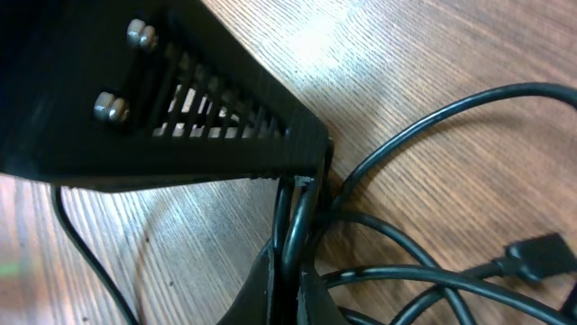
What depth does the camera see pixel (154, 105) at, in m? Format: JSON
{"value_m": 0.08}

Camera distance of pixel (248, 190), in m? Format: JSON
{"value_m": 0.18}

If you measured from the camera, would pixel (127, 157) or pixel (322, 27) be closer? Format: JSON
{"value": "pixel (127, 157)"}

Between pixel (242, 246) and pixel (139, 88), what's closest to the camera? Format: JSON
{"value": "pixel (139, 88)"}

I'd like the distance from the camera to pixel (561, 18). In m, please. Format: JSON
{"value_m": 0.14}

